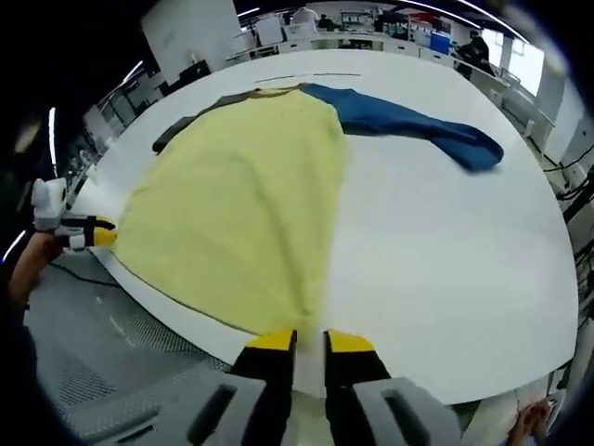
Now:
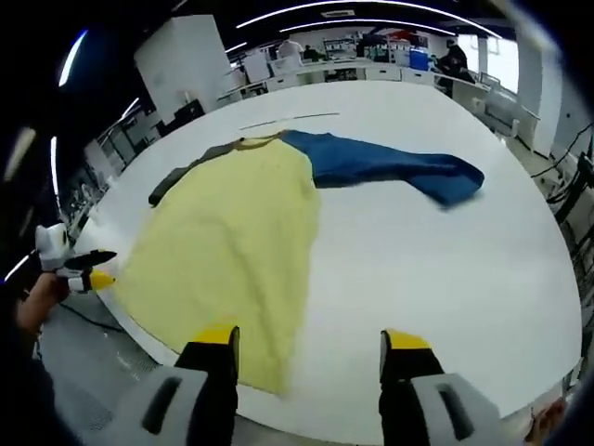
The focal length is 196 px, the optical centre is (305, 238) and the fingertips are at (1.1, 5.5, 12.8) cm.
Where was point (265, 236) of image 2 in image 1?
[290, 173]
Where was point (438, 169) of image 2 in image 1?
[461, 136]
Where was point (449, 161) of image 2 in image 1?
[471, 132]
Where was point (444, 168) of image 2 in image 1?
[466, 137]
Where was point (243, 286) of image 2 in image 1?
[264, 220]
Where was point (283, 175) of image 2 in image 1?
[307, 119]
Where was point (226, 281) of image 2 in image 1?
[244, 217]
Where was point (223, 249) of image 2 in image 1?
[240, 185]
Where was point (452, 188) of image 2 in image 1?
[474, 156]
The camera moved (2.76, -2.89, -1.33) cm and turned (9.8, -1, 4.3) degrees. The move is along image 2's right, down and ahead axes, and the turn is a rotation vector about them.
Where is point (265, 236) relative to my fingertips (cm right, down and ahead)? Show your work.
Match in image 1: (290, 173)
Lens distortion: too large to triangulate
Estimated depth ~ 21.3 cm
Right of the camera = (x - centre x) * depth / focal length = (265 - 305) * 21.3 / 196 = -4.3 cm
Down from the camera = (y - centre y) * depth / focal length = (236 - 238) * 21.3 / 196 = -0.2 cm
From the fingertips = (right, down, depth) - fingertips = (-4.3, -0.2, 21.3) - (1.1, 5.5, 12.8) = (-5.4, -5.7, 8.5) cm
Is that point where the fingertips would close? no
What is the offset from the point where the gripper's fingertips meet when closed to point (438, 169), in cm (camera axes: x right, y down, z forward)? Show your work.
Match in image 1: (461, 136)
Lens distortion: too large to triangulate
Estimated depth ~ 21.1 cm
Right of the camera ~ 18.1 cm
Down from the camera ~ -9.5 cm
From the fingertips = (right, down, depth) - fingertips = (18.1, -9.5, 21.1) - (1.1, 5.5, 12.8) = (17.0, -15.0, 8.3) cm
Is that point where the fingertips would close? no
